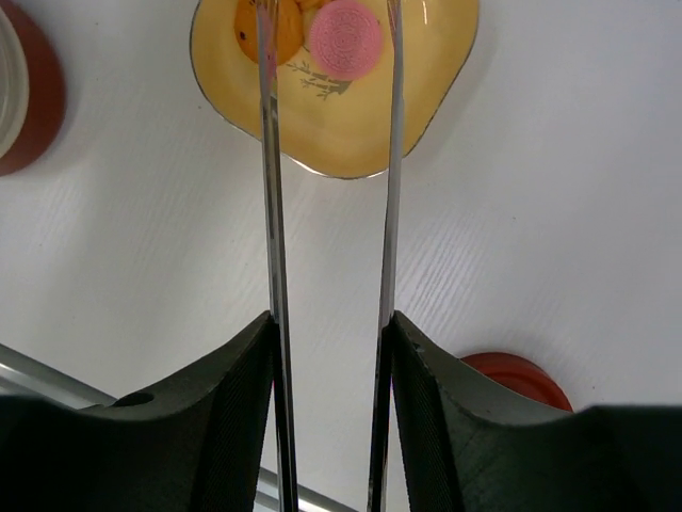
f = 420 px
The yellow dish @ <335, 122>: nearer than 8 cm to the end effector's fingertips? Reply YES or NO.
NO
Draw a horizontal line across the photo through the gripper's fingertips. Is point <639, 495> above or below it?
below
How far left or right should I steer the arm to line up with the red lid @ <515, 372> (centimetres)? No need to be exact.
12 cm right
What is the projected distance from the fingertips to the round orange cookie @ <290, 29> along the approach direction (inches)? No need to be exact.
around 7 in
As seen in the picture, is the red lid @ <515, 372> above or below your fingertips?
below
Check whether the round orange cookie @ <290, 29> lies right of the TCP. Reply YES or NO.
NO
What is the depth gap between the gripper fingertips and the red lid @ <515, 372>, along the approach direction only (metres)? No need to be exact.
around 0.04 m
